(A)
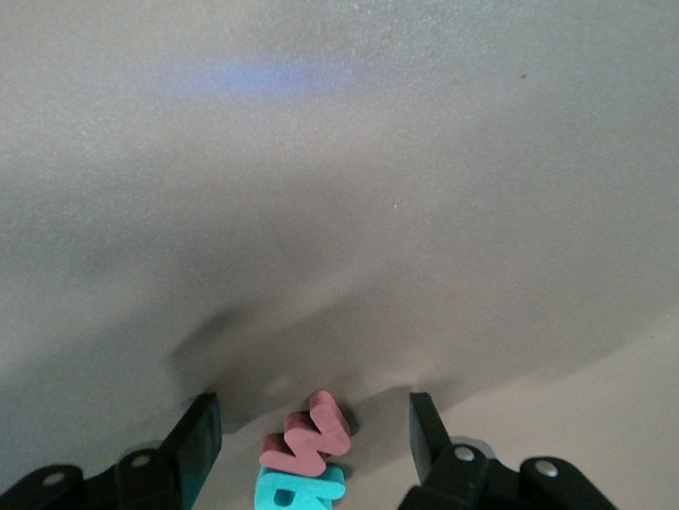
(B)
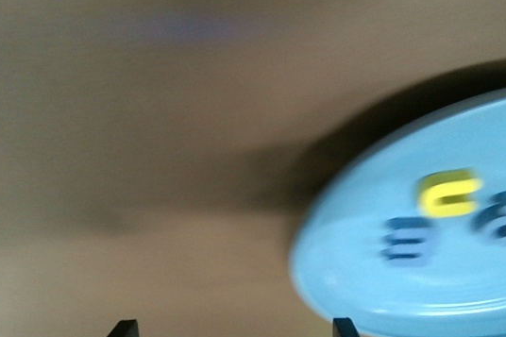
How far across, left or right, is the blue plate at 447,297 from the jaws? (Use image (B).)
right 132 mm
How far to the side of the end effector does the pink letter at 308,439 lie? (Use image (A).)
left 2 mm
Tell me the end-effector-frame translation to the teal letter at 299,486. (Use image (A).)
left 6 mm, down 29 mm and back 8 mm
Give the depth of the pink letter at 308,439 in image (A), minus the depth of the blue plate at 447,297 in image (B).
-82 mm
